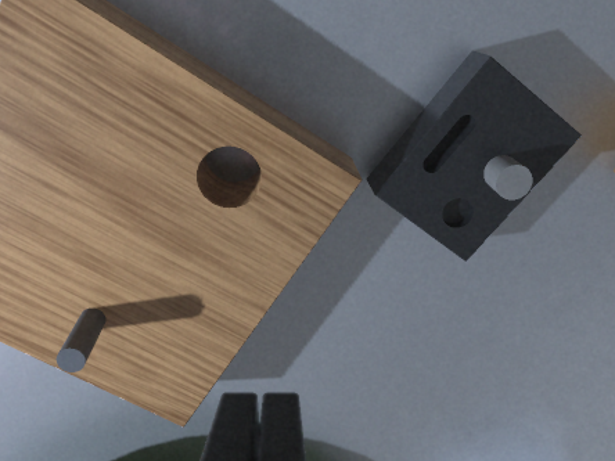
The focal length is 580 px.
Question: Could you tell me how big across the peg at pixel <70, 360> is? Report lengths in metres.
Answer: 0.009

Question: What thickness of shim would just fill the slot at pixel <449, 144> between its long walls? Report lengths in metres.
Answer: 0.007

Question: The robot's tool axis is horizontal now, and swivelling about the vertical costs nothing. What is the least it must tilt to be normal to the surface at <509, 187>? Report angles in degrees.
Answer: 90

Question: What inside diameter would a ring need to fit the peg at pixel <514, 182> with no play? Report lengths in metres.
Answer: 0.013

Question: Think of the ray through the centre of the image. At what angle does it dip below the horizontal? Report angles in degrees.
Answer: 66

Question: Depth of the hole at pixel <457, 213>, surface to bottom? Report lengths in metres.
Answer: 0.005

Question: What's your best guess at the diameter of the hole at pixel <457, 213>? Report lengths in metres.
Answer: 0.012

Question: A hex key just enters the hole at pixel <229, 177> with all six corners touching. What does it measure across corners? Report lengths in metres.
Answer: 0.023

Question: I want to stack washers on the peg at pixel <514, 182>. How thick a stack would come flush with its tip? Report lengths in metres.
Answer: 0.012

